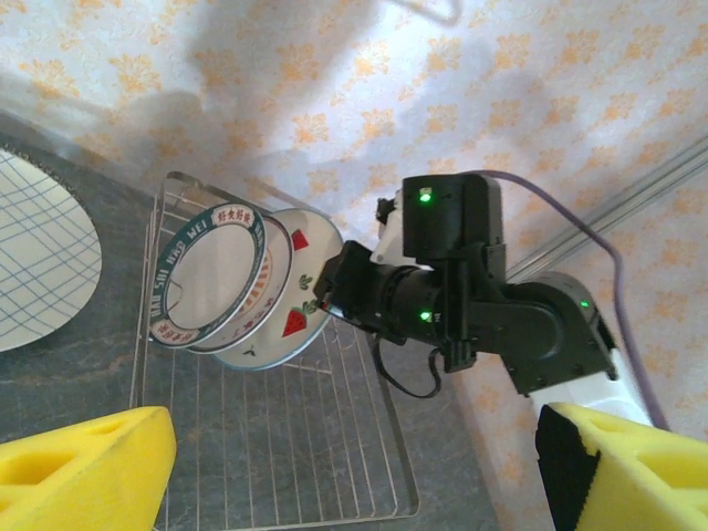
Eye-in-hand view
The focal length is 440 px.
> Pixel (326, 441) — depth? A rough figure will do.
Around 591 millimeters
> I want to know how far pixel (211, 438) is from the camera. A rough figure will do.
Around 483 millimeters
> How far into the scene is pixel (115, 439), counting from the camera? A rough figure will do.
Around 76 millimeters
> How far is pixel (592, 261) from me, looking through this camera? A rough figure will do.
Around 831 millimeters
